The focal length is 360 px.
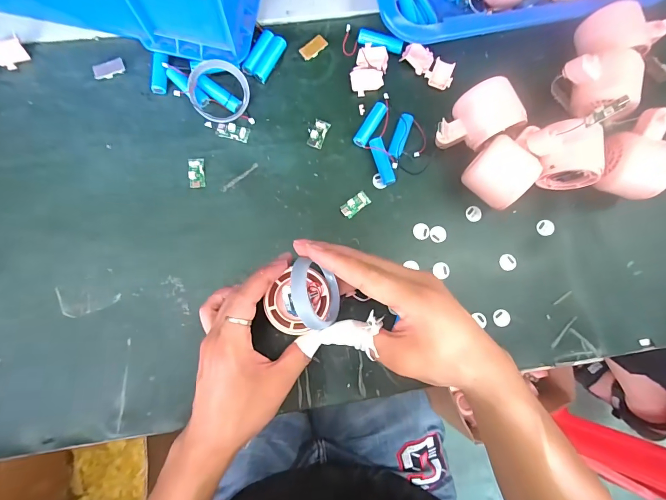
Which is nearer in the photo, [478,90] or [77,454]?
[478,90]

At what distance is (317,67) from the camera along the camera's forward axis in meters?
0.382

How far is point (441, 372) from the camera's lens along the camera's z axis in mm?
251

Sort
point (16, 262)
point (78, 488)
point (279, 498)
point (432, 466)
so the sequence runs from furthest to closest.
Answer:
point (78, 488)
point (432, 466)
point (279, 498)
point (16, 262)

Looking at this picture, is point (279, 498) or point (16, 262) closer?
point (16, 262)

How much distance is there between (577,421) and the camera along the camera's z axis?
0.803 meters

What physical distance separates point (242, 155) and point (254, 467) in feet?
1.192

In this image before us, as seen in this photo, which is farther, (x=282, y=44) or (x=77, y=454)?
(x=77, y=454)

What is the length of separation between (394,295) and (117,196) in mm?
286

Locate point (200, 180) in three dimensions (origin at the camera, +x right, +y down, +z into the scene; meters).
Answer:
(-0.132, -0.070, 0.357)

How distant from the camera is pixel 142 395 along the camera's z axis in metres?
0.327

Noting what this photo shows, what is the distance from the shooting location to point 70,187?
1.132 feet

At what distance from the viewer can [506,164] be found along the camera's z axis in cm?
33.1

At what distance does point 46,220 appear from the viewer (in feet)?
1.113

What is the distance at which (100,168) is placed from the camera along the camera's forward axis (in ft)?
1.160

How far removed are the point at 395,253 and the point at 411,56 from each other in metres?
0.213

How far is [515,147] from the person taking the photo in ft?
1.086

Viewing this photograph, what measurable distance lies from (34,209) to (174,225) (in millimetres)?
129

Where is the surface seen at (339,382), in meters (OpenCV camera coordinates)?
(0.006, 0.126, 0.340)

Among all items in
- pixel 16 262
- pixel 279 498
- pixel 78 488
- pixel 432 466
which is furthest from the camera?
pixel 78 488

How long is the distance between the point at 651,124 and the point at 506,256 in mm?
175

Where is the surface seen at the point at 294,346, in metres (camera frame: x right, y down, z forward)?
(-0.032, 0.081, 0.299)

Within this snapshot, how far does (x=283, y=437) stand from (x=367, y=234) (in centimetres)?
28.5
